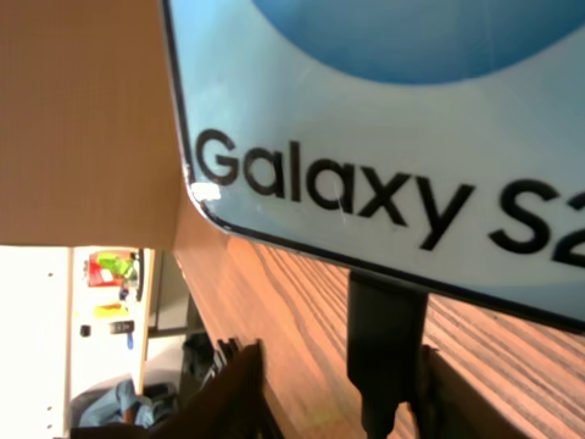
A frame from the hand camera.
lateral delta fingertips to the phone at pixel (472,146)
1.5 cm to the right.
